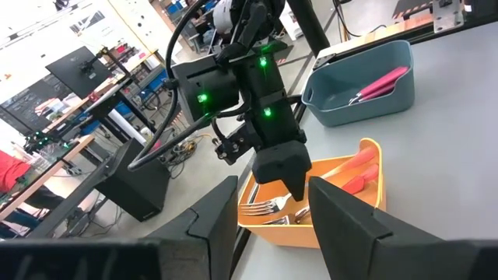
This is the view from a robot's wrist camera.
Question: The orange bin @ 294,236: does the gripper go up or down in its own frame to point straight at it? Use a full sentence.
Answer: To aim directly at the orange bin @ 294,236, the end effector must shift, in its own frame, down.

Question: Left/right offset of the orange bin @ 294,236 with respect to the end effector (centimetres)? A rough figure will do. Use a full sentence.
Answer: In the left-right direction, the orange bin @ 294,236 is displaced from the claw by 5 centimetres right.

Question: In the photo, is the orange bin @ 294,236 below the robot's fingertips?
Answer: Yes.

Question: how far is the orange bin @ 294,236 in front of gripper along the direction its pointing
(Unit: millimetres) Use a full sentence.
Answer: The along-axis distance from the fingertips to the orange bin @ 294,236 works out to 172 millimetres.

